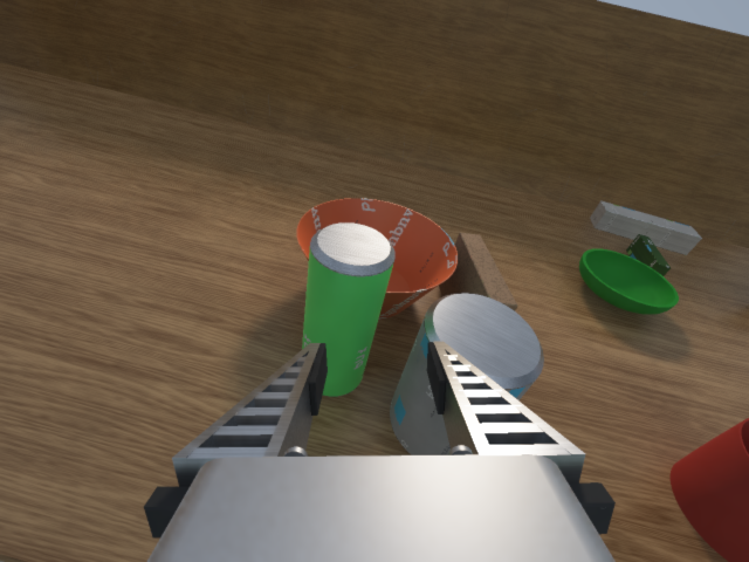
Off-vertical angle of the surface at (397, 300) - 26°
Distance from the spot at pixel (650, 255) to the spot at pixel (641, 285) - 0.07 meters
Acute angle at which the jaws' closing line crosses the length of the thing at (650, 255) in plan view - 75°
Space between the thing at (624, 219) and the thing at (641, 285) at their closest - 0.15 meters
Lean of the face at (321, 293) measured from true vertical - 0°
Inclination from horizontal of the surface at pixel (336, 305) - 90°
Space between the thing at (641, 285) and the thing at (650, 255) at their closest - 0.03 meters
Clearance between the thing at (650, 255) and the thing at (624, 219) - 0.05 meters
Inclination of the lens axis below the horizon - 39°
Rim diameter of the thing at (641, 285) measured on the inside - 0.11 meters
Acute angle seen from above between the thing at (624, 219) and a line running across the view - 16°
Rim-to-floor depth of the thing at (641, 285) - 0.03 meters
